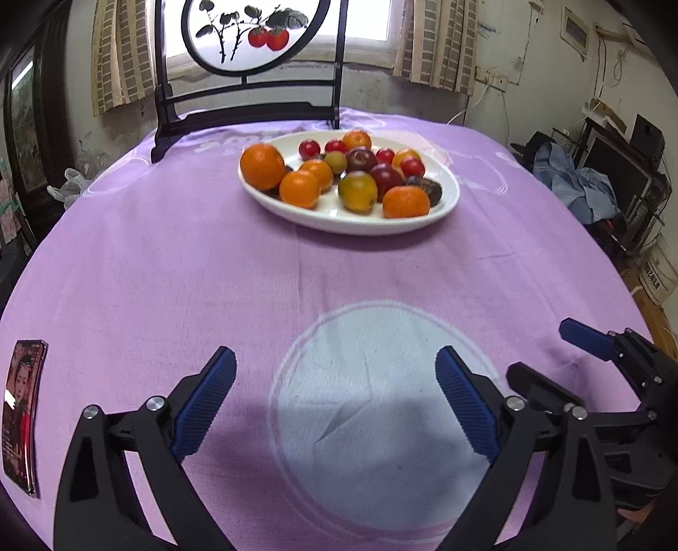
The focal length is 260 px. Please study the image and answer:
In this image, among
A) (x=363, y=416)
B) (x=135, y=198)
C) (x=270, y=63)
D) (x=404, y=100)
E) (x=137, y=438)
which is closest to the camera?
(x=137, y=438)

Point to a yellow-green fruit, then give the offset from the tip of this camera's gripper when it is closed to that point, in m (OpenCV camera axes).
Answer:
(357,191), offset (0.021, -0.116, 0.102)

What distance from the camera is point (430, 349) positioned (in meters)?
0.166

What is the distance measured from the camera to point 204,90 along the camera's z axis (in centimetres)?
34.6

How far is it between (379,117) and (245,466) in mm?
632

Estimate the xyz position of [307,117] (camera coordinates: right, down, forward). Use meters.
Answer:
(-0.053, -0.304, 0.420)

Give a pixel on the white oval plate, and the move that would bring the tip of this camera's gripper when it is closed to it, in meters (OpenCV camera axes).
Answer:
(351,223), offset (0.013, -0.077, 0.064)

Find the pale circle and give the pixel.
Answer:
(372,415)

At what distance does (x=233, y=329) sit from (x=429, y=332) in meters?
0.137

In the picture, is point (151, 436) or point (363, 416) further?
point (363, 416)

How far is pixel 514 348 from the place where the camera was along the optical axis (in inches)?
6.57

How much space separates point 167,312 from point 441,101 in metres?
1.244

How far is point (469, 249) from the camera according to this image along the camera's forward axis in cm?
24.1

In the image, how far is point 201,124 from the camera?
15.66 inches

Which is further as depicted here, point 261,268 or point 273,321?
point 261,268

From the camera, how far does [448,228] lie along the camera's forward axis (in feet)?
0.857

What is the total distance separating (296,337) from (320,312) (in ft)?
0.084

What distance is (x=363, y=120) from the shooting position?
0.493m

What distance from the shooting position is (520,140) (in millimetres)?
983

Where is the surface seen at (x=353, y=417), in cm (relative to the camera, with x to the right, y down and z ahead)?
(1.0, 7.9, 13.4)
